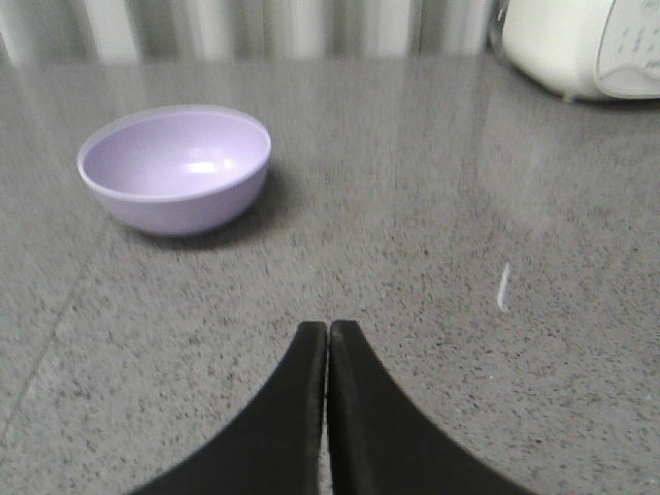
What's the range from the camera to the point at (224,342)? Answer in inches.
11.7in
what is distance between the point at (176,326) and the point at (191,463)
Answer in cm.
25.5cm
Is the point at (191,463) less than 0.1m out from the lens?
yes
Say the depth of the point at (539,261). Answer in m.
0.352m
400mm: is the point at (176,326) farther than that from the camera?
no
